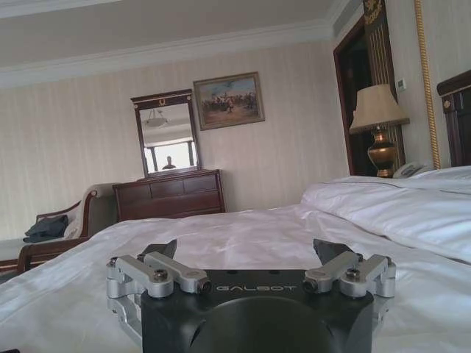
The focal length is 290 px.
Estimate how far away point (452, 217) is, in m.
0.564
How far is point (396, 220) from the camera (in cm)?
71.1
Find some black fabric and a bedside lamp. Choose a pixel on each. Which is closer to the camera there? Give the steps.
Black fabric: pixel (49, 228), depth ≈ 301.4 cm
Bedside lamp: pixel (378, 112), depth ≈ 213.4 cm
Comparison: 213.4 < 301.4
Closer to the camera: bedside lamp
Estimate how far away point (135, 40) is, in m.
3.272
